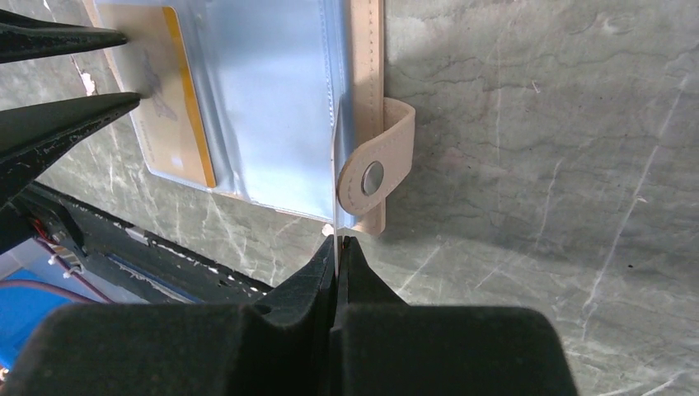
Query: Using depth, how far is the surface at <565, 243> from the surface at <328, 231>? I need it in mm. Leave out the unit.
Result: 108
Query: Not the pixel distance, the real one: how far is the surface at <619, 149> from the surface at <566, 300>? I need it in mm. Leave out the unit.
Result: 67
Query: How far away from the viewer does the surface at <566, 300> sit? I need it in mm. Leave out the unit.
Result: 141
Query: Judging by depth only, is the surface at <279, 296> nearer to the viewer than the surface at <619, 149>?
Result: yes
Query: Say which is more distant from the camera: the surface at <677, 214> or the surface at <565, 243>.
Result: surface at <565, 243>
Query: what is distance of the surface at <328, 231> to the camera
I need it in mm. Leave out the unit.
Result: 187
